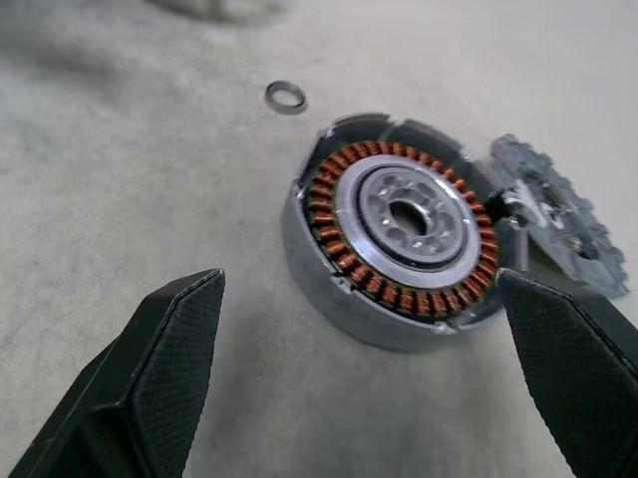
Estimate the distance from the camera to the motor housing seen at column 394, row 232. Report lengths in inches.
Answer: roughly 5.4 inches
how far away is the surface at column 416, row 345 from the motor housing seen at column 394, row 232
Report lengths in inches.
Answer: roughly 1.5 inches
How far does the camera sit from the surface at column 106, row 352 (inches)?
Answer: roughly 2.7 inches
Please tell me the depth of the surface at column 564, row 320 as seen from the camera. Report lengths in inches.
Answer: roughly 2.9 inches
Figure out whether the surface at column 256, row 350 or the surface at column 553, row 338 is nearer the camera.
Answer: the surface at column 553, row 338
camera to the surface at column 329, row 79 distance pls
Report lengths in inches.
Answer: roughly 7.9 inches
